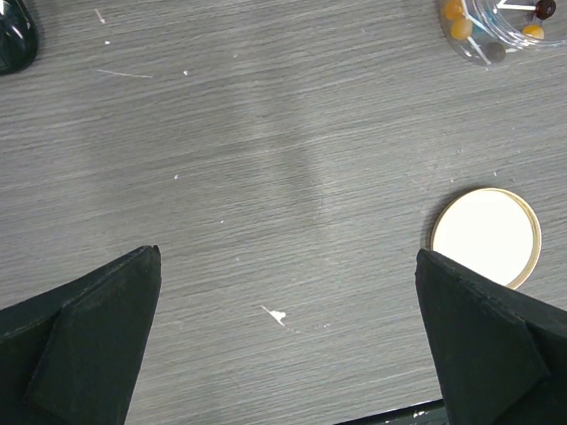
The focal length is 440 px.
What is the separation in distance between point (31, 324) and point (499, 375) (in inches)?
3.64

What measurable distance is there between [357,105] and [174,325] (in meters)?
0.211

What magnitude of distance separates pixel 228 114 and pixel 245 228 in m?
0.083

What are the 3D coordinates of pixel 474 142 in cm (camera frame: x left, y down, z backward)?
(-14.4, -5.3, -32.2)

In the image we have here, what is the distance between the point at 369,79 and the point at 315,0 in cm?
6.7

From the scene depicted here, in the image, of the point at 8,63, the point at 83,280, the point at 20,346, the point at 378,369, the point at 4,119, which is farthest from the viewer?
the point at 378,369

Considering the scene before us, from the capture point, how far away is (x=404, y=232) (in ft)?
1.077

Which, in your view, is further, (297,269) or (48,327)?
(297,269)

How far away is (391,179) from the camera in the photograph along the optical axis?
322 mm

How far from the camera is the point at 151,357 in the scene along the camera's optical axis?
330 millimetres

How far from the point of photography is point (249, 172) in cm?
31.5

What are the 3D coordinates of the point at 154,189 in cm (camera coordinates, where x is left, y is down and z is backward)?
(9.2, -1.7, -31.2)

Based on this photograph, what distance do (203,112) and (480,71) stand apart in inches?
8.05

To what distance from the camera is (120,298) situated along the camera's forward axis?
0.381 ft

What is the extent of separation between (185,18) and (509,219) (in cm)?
28.0

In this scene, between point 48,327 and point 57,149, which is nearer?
point 48,327

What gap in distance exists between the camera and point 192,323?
328mm

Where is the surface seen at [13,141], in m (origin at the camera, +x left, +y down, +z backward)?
(0.187, -0.049, -0.302)

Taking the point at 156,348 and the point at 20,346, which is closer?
the point at 20,346

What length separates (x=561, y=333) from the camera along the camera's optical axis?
7.3 cm

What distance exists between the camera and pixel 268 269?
0.326 meters

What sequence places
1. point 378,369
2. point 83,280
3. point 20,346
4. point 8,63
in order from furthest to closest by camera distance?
point 378,369 > point 8,63 > point 83,280 > point 20,346

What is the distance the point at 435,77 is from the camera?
1.028 ft
